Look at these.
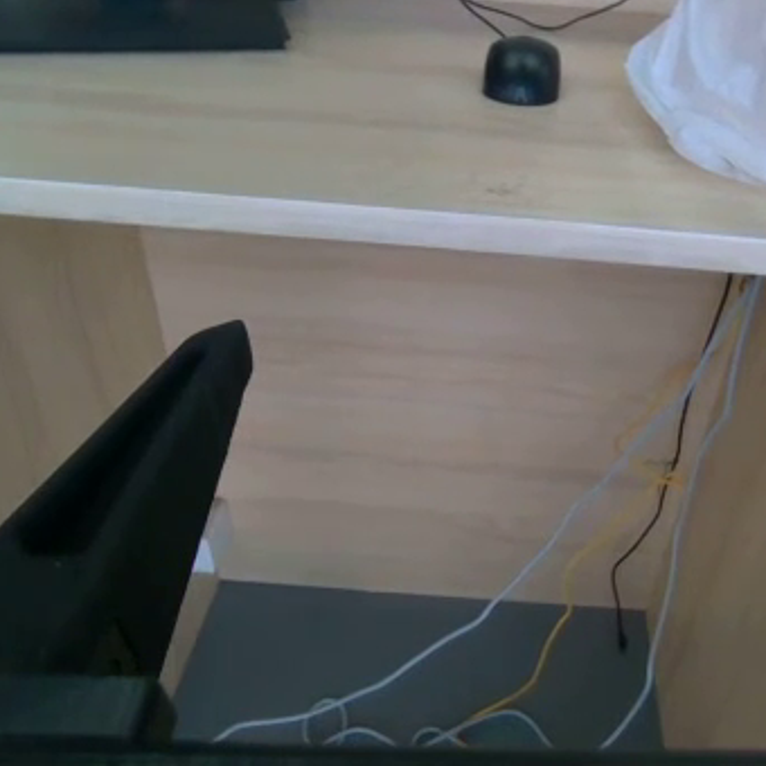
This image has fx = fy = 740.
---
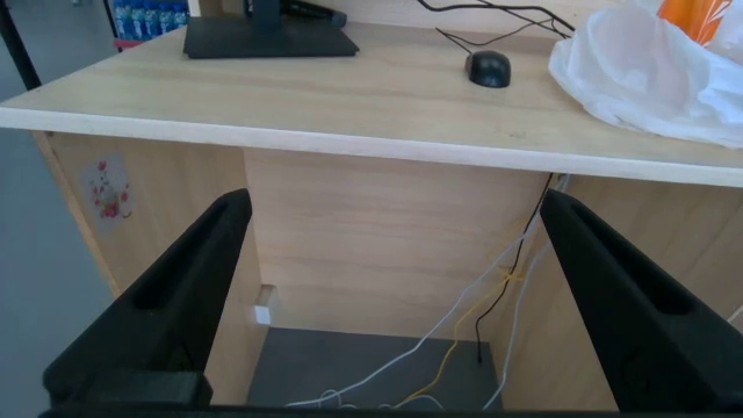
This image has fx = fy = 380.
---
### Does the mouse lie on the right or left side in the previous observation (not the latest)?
right

